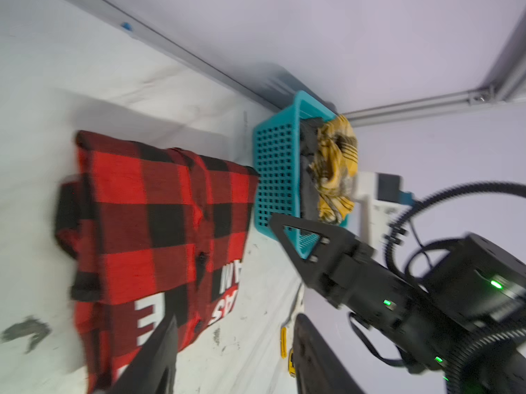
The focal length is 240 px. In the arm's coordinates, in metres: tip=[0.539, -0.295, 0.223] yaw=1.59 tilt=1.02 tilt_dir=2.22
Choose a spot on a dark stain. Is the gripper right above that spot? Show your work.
Dark stain: at (29, 328)
Spot straight below the gripper: (78, 269)
Error right in the image ≈ -0.021 m
Error up in the image ≈ -0.047 m
Image right, in the arm's axes = (cos(yaw), sin(yaw)) = (cos(1.59), sin(1.59)) = (-0.019, 1.000)
Image up, in the arm's axes = (-sin(yaw), cos(yaw)) = (-1.000, -0.019)
Move = error right × image right + error up × image up = -0.021 × (-0.019, 1.000) + (-0.047) × (-1.000, -0.019) = (0.047, -0.020) m
Goal = tip + move = (0.539, -0.295) + (0.047, -0.020) = (0.586, -0.315) m
Distance to move = √(0.047² + (-0.020)²) = 0.051 m
Lined up (within 0.02 m)? 0.051 ≥ 0.02, so no
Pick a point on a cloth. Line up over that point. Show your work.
Cloth: at (154, 210)
Spot straight below the gripper: (78, 269)
Error right in the image ≈ 0.055 m
Error up in the image ≈ 0.045 m
Image right, in the arm's axes = (cos(yaw), sin(yaw)) = (cos(1.59), sin(1.59)) = (-0.019, 1.000)
Image up, in the arm's axes = (-sin(yaw), cos(yaw)) = (-1.000, -0.019)
Move = error right × image right + error up × image up = 0.055 × (-0.019, 1.000) + 0.045 × (-1.000, -0.019) = (-0.046, 0.054) m
Goal = tip + move = (0.539, -0.295) + (-0.046, 0.054) = (0.493, -0.241) m
Distance to move = √((-0.046)² + 0.054²) = 0.071 m
Lined up before the move (within 0.02 m)? 0.071 ≥ 0.02, so no
